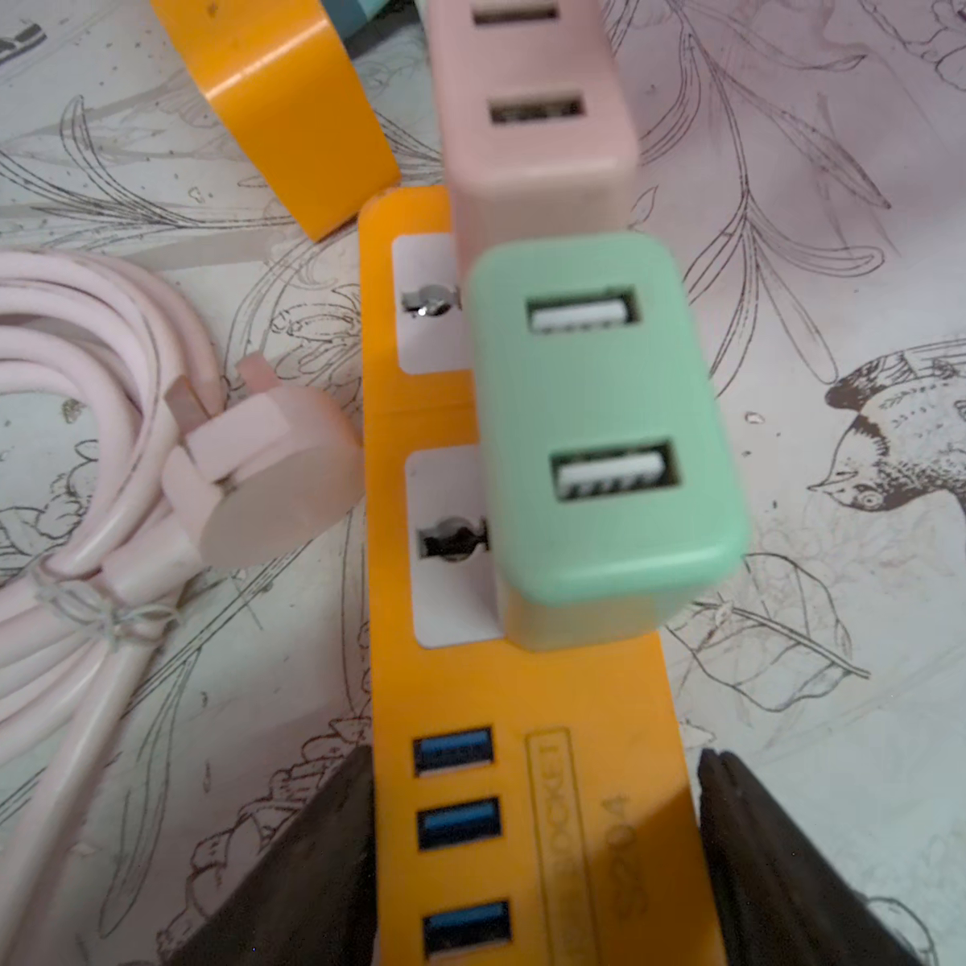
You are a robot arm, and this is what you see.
Input: lateral offset of the orange power strip at (602,694) from the gripper fingers?
Output: For the orange power strip at (602,694): 0.3 inches right.
Input: How far forward, along the gripper's axis, is the pink plug at (534,158) from the tips of the jaws?
Output: The pink plug at (534,158): 0.2 inches.
Input: The green plug at (602,420): lateral and vertical shift needed to align the TCP?
Output: Shift 0.2 inches right and 2.7 inches up.
Input: Determine the lateral and vertical displacement of the end effector required to align it with the pink plug at (534,158) in the gripper's frame.
Output: Go 0.1 inches left and 3.5 inches up.
